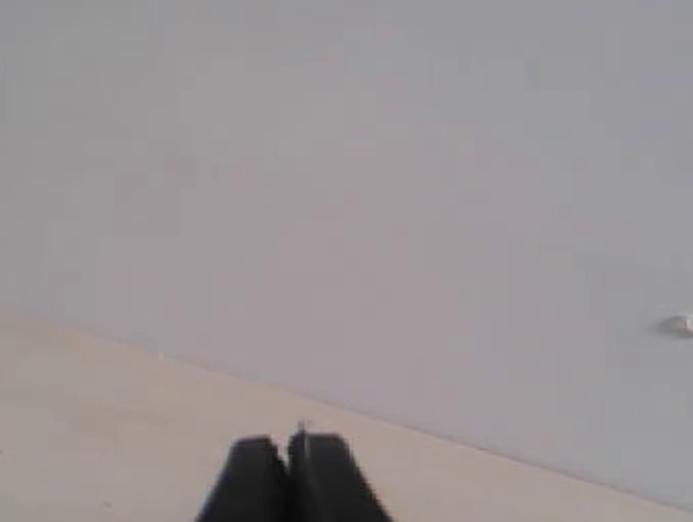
estimated depth of the surface at 653,486	696 mm
the surface at 495,265 ↔ the surface at 1,414 distance	319 mm
sensor-to-surface at 1,414 distance	589 mm
camera range to the surface at 364,168	638 mm
depth to the surface at 573,506	667 mm
farther from viewpoint the surface at 262,461 vs the surface at 495,265	the surface at 495,265
